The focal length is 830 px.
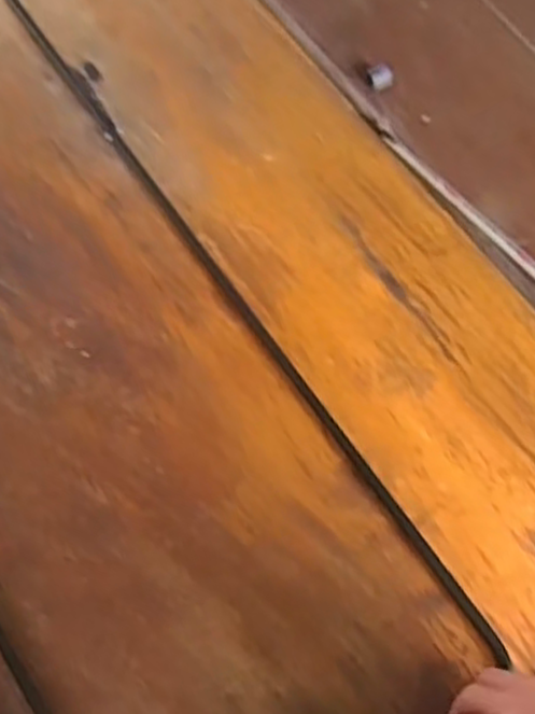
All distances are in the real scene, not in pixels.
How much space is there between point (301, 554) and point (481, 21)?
23.64 inches

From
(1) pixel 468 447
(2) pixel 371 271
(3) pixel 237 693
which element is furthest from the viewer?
(2) pixel 371 271

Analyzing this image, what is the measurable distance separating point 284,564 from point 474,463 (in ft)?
0.615

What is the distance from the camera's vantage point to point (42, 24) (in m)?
0.954

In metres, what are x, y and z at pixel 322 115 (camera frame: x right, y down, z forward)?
(0.057, -0.233, 0.880)

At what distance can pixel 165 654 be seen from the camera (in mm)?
645

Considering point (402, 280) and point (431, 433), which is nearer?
point (431, 433)

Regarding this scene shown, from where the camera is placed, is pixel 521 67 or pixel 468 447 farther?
pixel 521 67

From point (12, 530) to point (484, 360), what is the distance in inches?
17.26

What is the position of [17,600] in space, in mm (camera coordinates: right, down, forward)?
(-204, 200, 669)

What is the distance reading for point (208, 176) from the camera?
858 mm

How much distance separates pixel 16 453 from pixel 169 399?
0.457 ft

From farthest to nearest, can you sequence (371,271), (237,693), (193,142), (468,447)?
(193,142)
(371,271)
(468,447)
(237,693)

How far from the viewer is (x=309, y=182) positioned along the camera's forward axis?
2.780 ft

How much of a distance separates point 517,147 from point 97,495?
1.731 feet

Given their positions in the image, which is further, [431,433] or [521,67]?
[521,67]

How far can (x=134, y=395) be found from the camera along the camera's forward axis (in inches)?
29.65

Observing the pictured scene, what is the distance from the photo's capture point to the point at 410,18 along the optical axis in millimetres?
936

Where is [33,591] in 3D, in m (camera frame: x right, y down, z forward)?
(-0.192, 0.194, 0.672)

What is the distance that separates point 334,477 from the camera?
709 mm

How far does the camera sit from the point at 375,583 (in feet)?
2.177

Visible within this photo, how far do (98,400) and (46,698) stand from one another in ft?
0.851

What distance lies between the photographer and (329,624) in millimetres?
650
